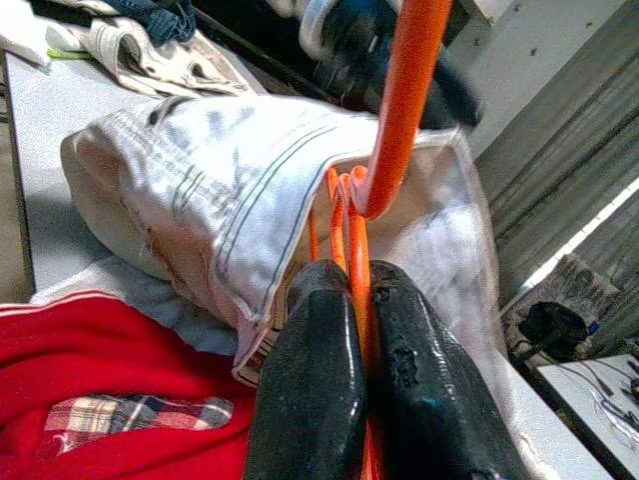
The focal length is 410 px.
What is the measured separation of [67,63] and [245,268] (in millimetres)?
534

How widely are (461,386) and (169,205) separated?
0.213m

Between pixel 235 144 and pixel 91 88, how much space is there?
42.4cm

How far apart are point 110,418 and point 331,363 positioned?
209 millimetres

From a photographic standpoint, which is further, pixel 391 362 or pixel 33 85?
pixel 33 85

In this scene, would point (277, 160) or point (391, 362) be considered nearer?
point (391, 362)

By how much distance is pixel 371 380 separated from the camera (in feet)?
0.217

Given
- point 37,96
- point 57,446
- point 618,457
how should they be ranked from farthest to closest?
point 618,457 > point 37,96 > point 57,446

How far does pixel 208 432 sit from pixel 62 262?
0.172 meters

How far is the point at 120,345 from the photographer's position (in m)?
0.250

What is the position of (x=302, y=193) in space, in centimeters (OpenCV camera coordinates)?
(-0.9, -2.1, 20.7)

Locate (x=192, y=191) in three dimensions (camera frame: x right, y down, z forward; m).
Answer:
(-0.074, -0.025, 0.233)

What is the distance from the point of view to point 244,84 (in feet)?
2.997

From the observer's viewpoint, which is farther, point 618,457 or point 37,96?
point 618,457

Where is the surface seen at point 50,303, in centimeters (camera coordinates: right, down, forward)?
(-16.9, 4.3, 25.3)

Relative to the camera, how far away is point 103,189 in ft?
0.981

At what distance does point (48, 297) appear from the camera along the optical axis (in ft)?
0.879

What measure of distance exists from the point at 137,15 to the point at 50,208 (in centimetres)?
50.6

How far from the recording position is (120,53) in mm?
626

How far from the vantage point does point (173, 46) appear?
74.2 centimetres

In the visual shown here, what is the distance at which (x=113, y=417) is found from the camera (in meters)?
0.217

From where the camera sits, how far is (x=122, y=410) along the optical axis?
22.1 centimetres

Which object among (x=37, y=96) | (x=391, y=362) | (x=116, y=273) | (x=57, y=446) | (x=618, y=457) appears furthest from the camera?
(x=618, y=457)
